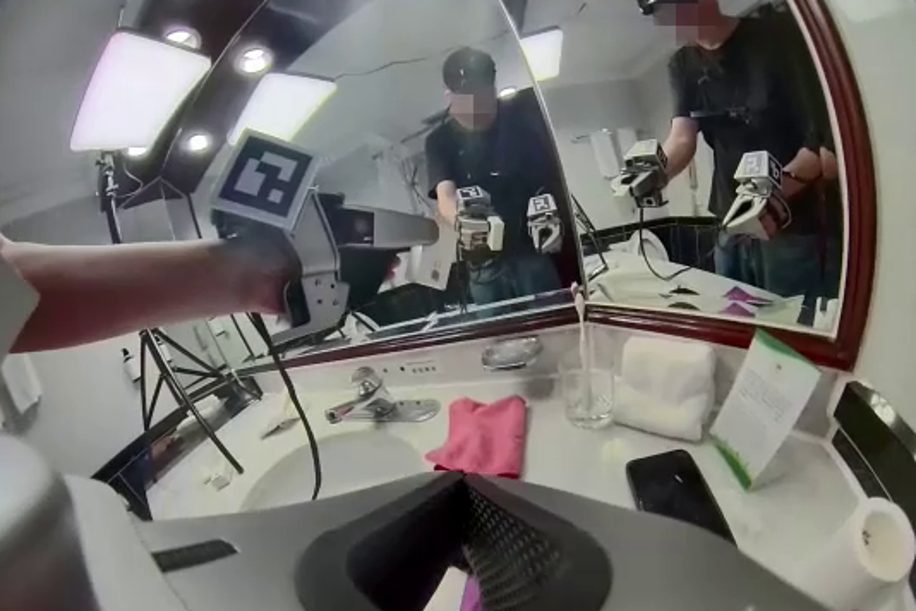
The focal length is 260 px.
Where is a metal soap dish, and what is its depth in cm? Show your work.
Pixel: (508, 350)
Endpoints: (482, 358), (541, 350)
Size in the image = sqrt((541 - 482)**2 + (358 - 350)**2) = 60 px
Physical size ~ 10.5 cm
Distance from the camera = focal length * physical size / size in the image = 260 * 10.5 / 60 = 45.5 cm
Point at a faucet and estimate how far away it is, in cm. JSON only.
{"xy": [374, 404], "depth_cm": 51.1}
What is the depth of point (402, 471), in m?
0.38
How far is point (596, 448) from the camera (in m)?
0.31
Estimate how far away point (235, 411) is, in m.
0.85
